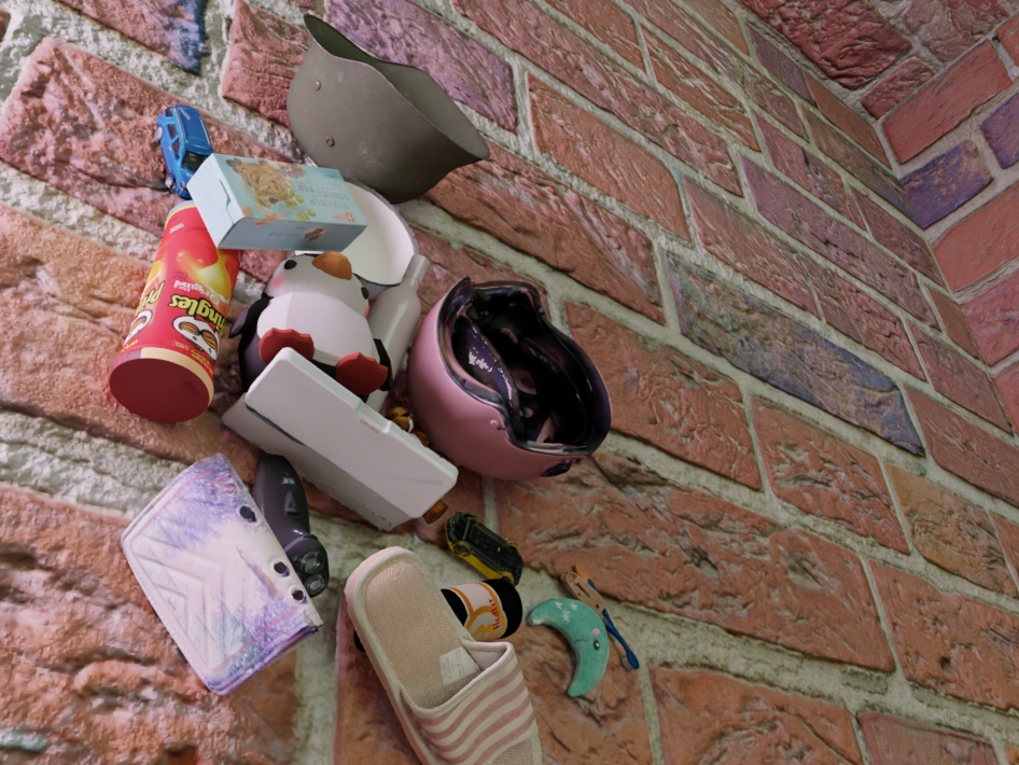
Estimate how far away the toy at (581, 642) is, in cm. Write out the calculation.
Edges: (544, 600), (594, 687)
Actual size parallel to the image plane ~ 10.8 cm
Size in the image = sqrt((594 - 544)**2 + (687 - 600)**2) = 100 px
Focal length ~ 990 px
Distance = focal length * actual size / size in the image = 990 * 10.8 / 100 = 106.9 cm
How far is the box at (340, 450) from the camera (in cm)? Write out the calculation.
Edges: (253, 381), (430, 508)
Actual size parallel to the image plane ~ 19.9 cm
Size in the image = sqrt((430 - 253)**2 + (508 - 381)**2) = 218 px
Distance = focal length * actual size / size in the image = 990 * 19.9 / 218 = 90.4 cm
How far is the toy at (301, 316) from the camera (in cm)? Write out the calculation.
Edges: (238, 359), (390, 359)
Actual size parallel to the image plane ~ 15.0 cm
Size in the image = 390 - 238 = 152 px
Distance = focal length * actual size / size in the image = 990 * 15.0 / 152 = 97.7 cm
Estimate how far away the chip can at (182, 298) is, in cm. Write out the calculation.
Edges: (196, 204), (121, 405)
Actual size parallel to the image plane ~ 19.8 cm
Size in the image = sqrt((196 - 121)**2 + (405 - 204)**2) = 215 px
Distance = focal length * actual size / size in the image = 990 * 19.8 / 215 = 91.2 cm
